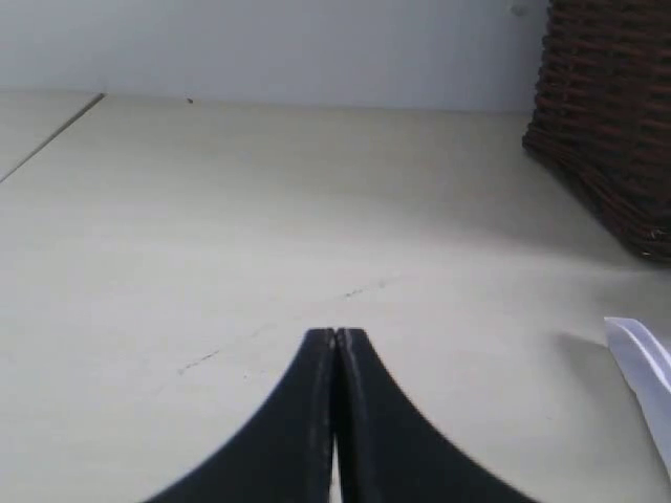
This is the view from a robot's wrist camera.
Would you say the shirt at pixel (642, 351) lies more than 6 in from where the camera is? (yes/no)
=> yes
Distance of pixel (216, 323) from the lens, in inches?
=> 14.1 in
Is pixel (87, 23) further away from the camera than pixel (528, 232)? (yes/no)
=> yes
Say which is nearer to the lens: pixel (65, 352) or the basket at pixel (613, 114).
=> pixel (65, 352)
